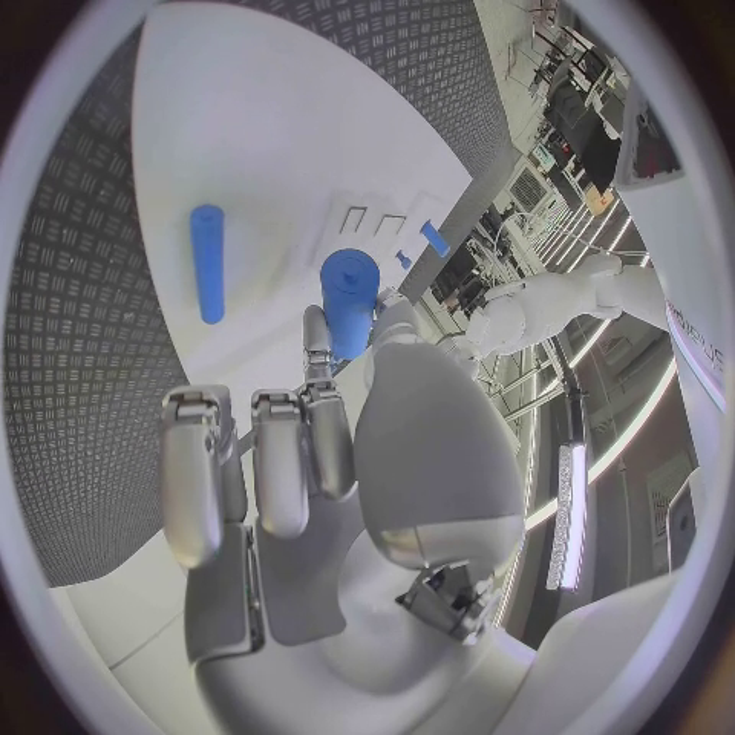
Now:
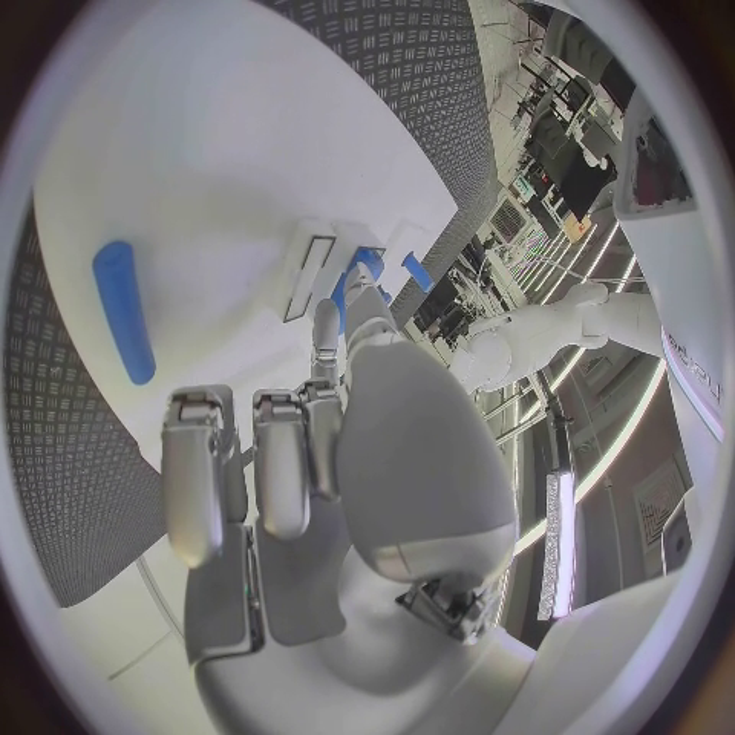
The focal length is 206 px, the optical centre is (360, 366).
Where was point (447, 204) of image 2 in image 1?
[462, 176]
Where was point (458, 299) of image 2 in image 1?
[476, 269]
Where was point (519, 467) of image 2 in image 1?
[536, 442]
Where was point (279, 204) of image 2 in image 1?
[323, 182]
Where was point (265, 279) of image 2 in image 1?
[309, 242]
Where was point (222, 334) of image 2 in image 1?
[272, 288]
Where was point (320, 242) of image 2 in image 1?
[355, 212]
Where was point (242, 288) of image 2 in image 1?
[291, 249]
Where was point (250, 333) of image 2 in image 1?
[293, 288]
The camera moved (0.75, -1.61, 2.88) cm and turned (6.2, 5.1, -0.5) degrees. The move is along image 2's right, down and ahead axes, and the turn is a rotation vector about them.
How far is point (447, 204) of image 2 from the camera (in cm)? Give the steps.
Match in image 1: (462, 176)
Lens distortion: too large to triangulate
Depth by eye ≈ 22.8 cm
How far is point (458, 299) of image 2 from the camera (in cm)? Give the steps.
Match in image 1: (476, 269)
Lens distortion: too large to triangulate
Depth by eye ≈ 159.4 cm
